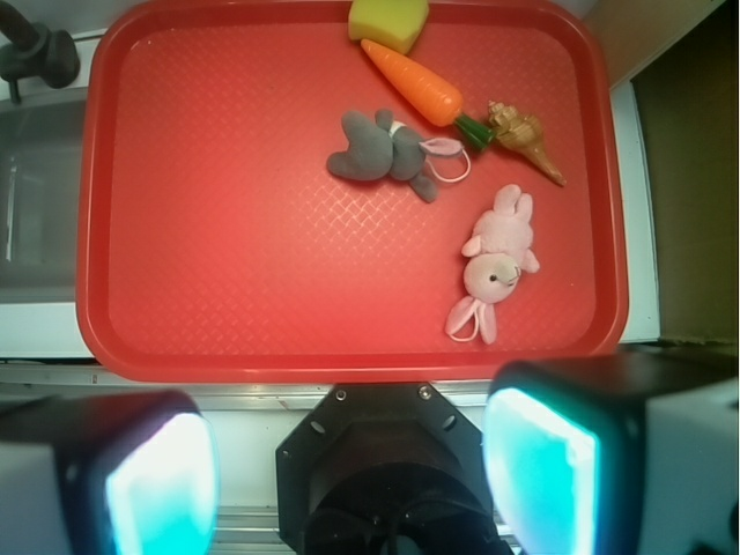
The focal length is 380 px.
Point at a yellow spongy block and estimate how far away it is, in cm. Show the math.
Position in the image: (387, 21)
Edges: (348, 27), (422, 27)
Apparent span = 422 − 348 = 74 px
True span ≈ 5.5 cm
Distance from the camera = focal length × true span ÷ apparent span = 380 × 5.5 ÷ 74 = 28.2 cm
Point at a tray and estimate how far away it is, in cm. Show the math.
Position in the image: (232, 290)
Edges: (81, 191), (619, 191)
Apparent span = 619 − 81 = 538 px
True span ≈ 41.3 cm
Distance from the camera = focal length × true span ÷ apparent span = 380 × 41.3 ÷ 538 = 29.2 cm
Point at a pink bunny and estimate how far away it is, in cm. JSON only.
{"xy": [497, 260], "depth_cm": 25.2}
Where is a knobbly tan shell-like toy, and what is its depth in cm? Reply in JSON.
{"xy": [526, 139], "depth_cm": 26.6}
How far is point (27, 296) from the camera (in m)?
0.296
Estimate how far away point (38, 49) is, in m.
0.273
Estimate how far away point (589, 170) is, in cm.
29.1
